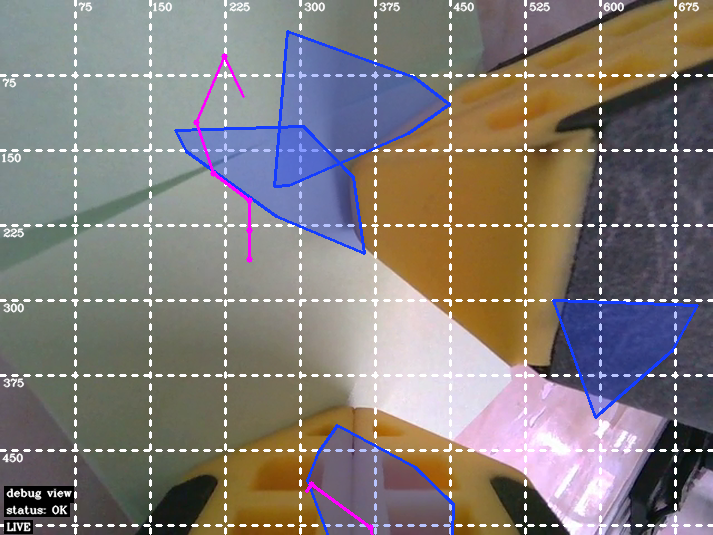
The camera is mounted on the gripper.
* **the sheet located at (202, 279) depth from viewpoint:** 6.5 cm
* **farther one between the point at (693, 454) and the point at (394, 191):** the point at (693, 454)
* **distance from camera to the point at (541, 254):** 5.3 cm
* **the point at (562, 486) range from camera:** 18.9 cm
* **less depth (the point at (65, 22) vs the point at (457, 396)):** the point at (65, 22)
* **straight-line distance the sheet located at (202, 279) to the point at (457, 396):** 8.0 cm
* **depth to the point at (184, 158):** 6.0 cm
